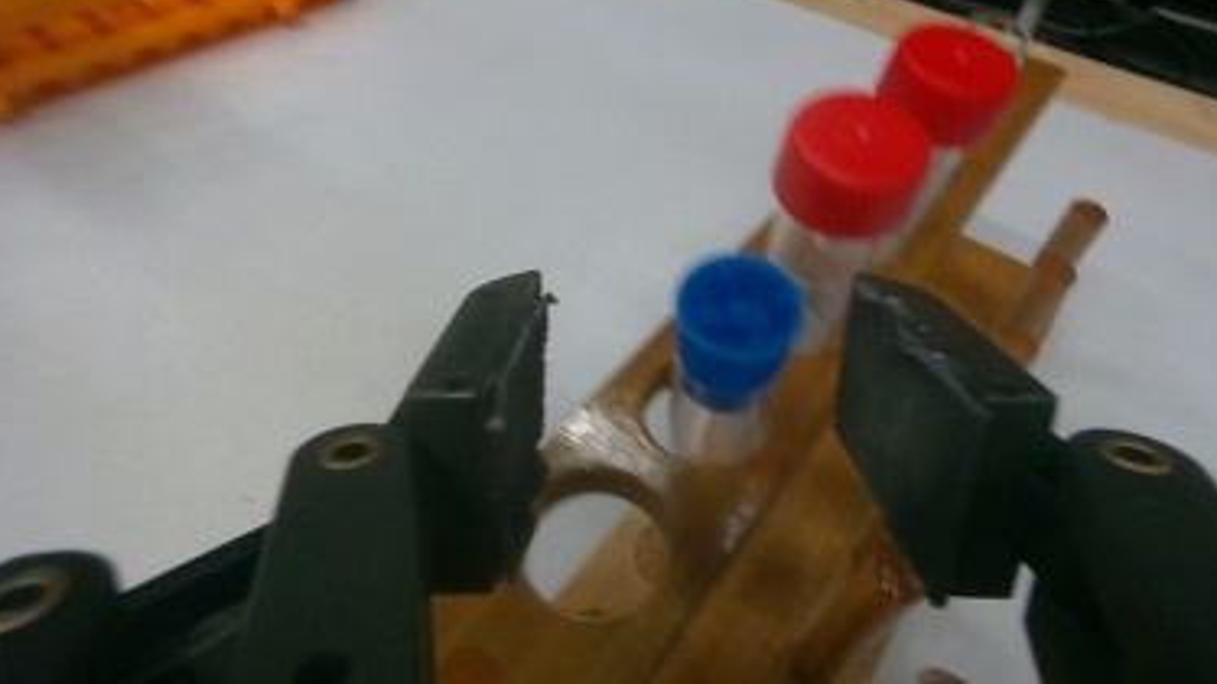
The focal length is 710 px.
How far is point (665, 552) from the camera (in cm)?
10.5
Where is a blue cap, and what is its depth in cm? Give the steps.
Location: (737, 294)
Edges: (740, 255), (740, 405)
Apparent size = 405 − 255 = 150 px
Physical size ≈ 2.0 cm
Depth = focal length × physical size ÷ apparent size = 710 × 2.0 ÷ 150 = 9.5 cm
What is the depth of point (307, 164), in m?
0.30
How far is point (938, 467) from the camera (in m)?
0.07
